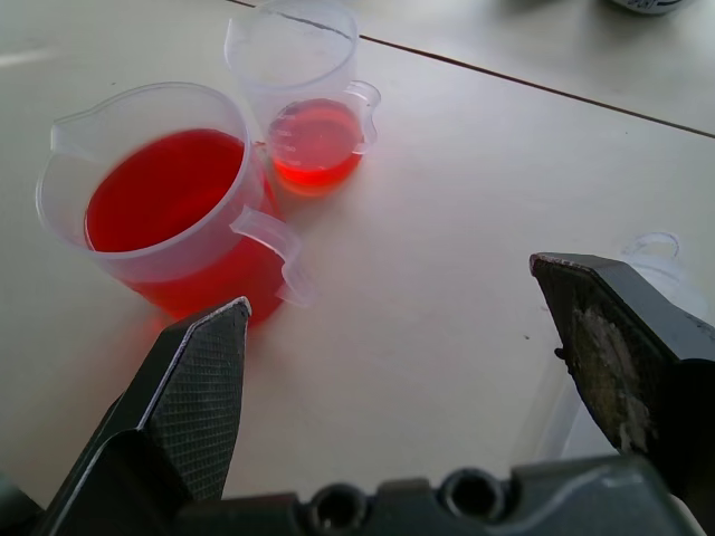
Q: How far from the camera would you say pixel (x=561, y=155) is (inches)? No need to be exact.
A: 11 inches
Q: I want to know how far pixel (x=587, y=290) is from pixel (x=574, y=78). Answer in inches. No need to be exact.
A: 12 inches
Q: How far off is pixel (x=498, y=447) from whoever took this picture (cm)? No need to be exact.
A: 21 centimeters
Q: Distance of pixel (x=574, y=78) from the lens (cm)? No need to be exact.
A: 32 centimeters
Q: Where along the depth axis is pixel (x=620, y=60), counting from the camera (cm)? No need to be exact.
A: 33 centimeters
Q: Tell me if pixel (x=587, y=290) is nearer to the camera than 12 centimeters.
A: yep
